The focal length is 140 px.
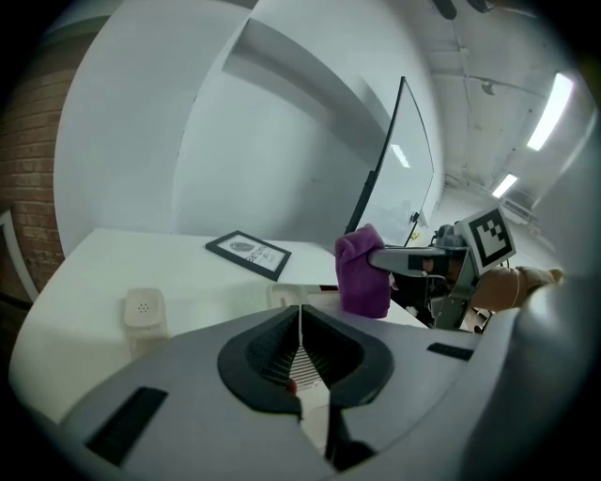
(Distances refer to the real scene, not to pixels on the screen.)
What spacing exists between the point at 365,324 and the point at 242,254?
34.1 cm

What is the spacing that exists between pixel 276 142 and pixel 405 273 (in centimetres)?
63.8

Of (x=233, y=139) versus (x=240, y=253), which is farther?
(x=233, y=139)

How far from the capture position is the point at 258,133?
1.589ft

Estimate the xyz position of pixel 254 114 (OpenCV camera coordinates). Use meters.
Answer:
(-0.172, -0.476, 0.436)

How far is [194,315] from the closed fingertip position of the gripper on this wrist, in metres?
0.185

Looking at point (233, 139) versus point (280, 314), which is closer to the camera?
point (280, 314)

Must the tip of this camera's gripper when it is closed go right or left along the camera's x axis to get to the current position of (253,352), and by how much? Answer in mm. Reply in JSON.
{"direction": "left", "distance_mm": 30}

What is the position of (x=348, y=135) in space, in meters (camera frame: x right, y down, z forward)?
(0.298, -0.599, 0.713)

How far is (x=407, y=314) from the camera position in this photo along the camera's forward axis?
339mm

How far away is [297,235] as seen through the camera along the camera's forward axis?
0.839 meters

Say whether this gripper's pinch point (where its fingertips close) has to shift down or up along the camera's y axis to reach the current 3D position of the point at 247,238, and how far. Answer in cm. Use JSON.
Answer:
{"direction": "up", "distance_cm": 4.9}

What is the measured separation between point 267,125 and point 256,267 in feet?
1.807

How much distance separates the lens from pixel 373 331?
6.0 cm

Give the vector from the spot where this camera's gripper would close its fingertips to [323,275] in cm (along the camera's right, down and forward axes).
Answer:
(6.8, 6.5, 30.9)

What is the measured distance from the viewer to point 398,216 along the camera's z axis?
866 mm

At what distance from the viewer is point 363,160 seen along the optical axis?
2.836ft

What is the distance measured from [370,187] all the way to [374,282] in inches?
18.82

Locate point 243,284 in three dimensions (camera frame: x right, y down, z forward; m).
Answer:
(-0.112, 0.097, 0.271)

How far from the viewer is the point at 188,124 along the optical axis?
0.332 m

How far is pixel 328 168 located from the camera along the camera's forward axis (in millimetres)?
746

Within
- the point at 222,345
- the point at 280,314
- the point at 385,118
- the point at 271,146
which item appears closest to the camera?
the point at 222,345

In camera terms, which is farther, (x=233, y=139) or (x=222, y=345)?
(x=233, y=139)

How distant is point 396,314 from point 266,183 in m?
0.679

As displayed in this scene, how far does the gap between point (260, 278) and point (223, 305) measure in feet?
0.356

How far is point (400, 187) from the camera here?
706 mm

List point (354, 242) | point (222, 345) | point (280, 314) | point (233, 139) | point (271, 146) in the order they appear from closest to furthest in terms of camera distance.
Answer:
point (222, 345) < point (280, 314) < point (354, 242) < point (233, 139) < point (271, 146)
